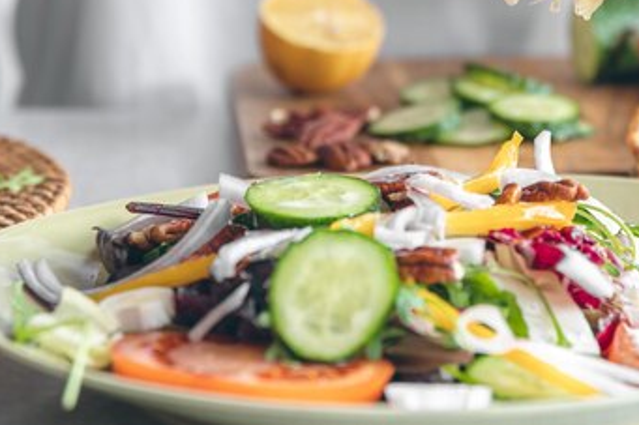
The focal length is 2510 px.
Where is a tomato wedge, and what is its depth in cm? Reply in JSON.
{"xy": [244, 369], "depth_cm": 66.9}
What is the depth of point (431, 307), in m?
0.69
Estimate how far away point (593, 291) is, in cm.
71.7
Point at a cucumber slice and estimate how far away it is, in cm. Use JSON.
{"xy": [332, 294], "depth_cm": 68.2}
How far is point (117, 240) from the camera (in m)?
0.77
